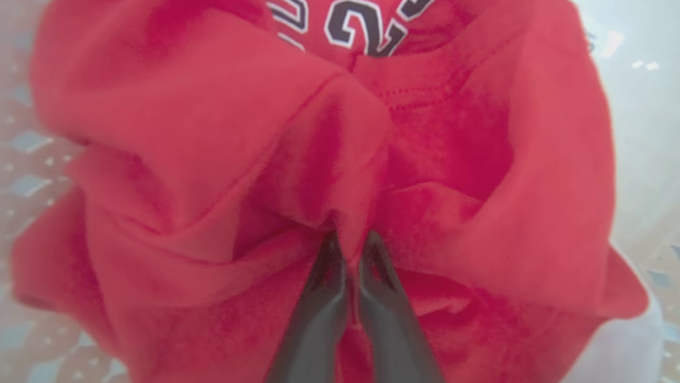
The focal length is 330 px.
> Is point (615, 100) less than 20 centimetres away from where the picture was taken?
yes
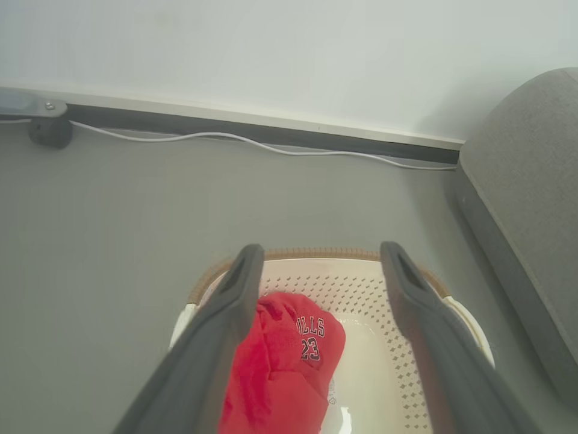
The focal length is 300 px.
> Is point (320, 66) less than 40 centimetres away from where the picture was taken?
no
